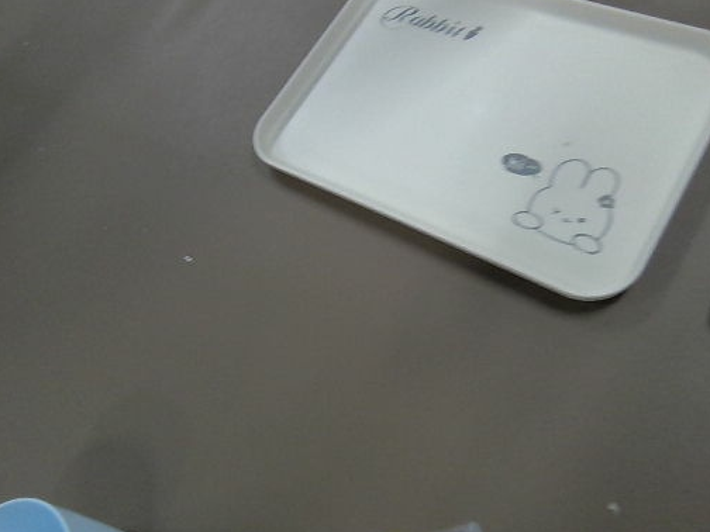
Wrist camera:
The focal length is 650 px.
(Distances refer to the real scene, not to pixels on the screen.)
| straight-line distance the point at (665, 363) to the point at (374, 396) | 6.8 inches |
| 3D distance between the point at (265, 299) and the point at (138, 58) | 11.9 inches |
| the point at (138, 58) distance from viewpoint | 24.4 inches |
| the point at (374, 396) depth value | 16.1 inches |
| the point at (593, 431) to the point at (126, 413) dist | 12.1 inches |
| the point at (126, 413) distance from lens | 17.9 inches |
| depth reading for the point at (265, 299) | 18.3 inches |
